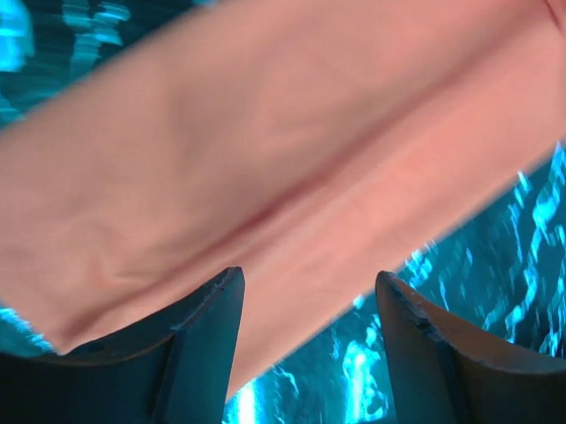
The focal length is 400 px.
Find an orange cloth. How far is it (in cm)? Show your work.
Pixel: (307, 130)
Edge pixels: (219, 4), (402, 259)
Size in the image = √((402 − 219)² + (259 − 4)²) = 314 px
True size ≈ 20.6 cm
Distance from the camera = focal length × true size ÷ size in the image = 400 × 20.6 ÷ 314 = 26.2 cm
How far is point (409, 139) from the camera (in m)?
0.268
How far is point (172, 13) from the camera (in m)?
0.198
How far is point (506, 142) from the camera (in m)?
0.297
